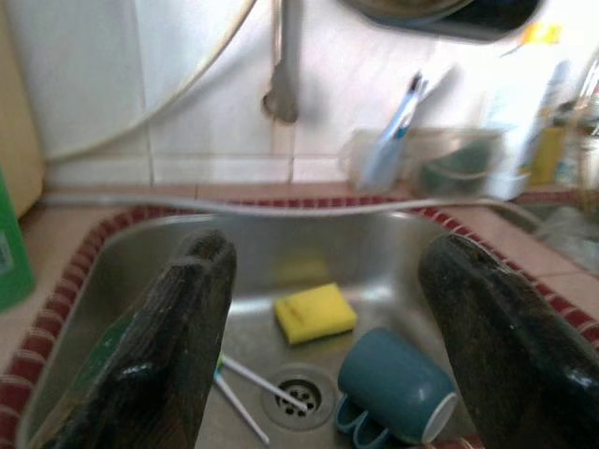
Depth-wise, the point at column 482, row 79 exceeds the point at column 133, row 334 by 489 mm.
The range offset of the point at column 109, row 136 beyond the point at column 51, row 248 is 114 mm.
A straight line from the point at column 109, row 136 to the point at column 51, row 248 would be 172 mm long.
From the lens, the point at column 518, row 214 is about 529 mm away.
